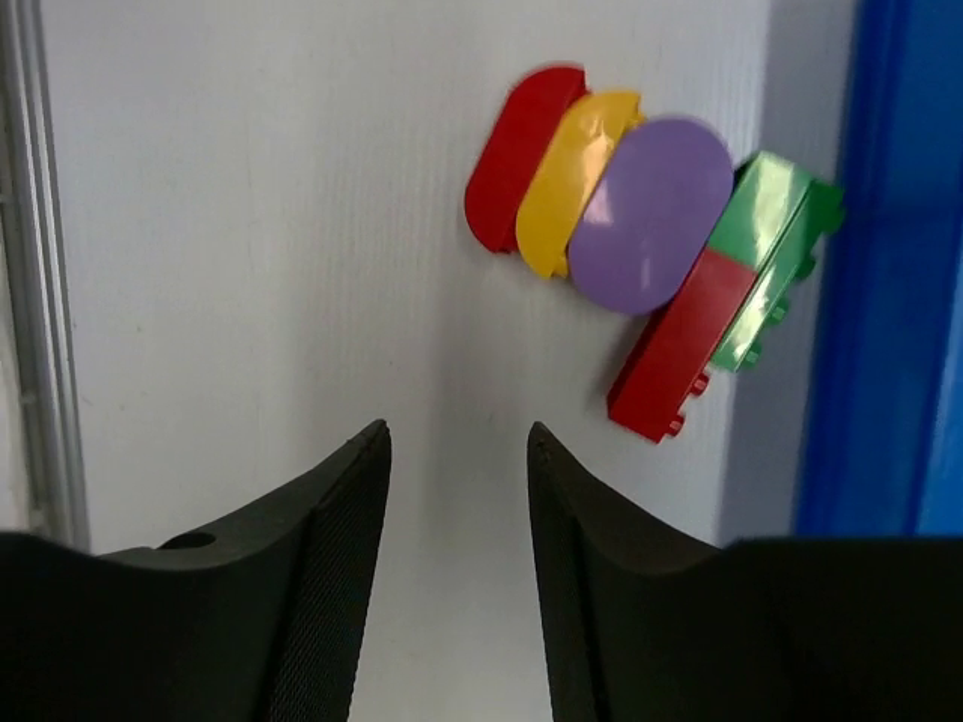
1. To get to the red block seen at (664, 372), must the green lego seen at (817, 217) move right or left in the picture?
left
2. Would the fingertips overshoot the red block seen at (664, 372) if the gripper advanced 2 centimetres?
no
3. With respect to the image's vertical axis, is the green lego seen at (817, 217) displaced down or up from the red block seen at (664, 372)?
up
